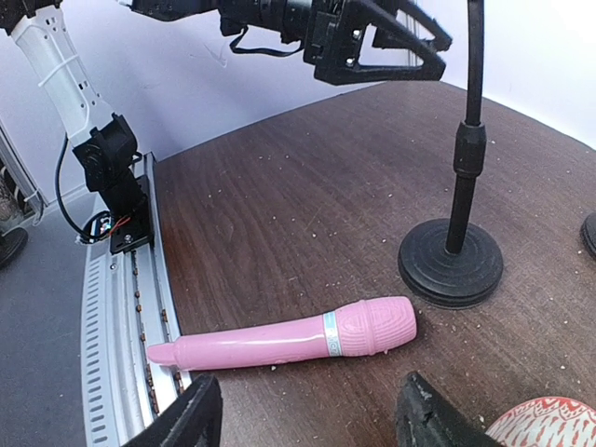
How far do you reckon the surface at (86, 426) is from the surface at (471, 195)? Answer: Approx. 16.2 inches
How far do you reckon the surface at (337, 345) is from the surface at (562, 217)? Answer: Approx. 12.9 inches
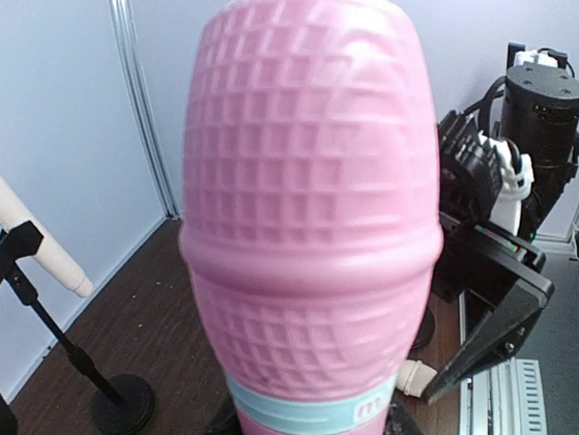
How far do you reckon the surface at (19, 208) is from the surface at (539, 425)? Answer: Approx. 25.9 inches
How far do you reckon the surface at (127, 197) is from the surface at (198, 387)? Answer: Approx. 20.0 inches
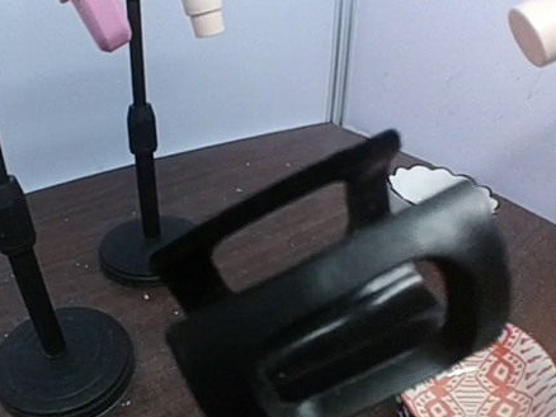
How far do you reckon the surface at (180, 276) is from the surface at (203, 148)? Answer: Approx. 24.5 inches
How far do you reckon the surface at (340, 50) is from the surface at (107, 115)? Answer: Approx. 18.8 inches
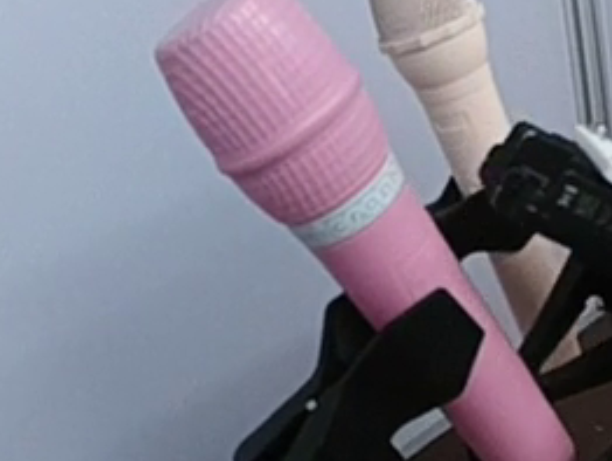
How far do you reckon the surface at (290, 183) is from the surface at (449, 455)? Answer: Approx. 22.5 inches
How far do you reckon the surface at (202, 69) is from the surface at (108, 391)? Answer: Approx. 17.0 inches
